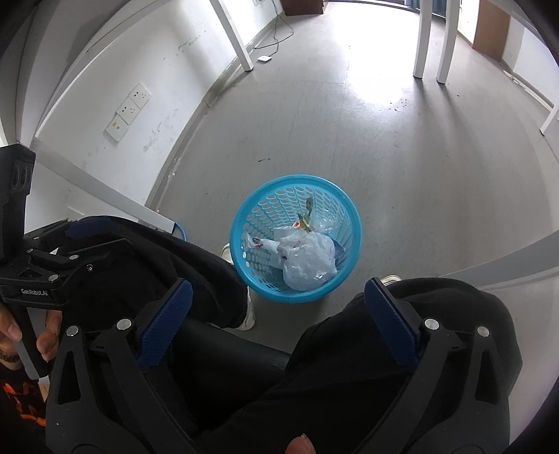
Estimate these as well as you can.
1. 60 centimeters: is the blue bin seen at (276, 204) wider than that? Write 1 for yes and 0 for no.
0
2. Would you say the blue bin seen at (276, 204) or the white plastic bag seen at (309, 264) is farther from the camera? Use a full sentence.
Seen from the camera, of the blue bin seen at (276, 204) and the white plastic bag seen at (309, 264) the further one is the blue bin.
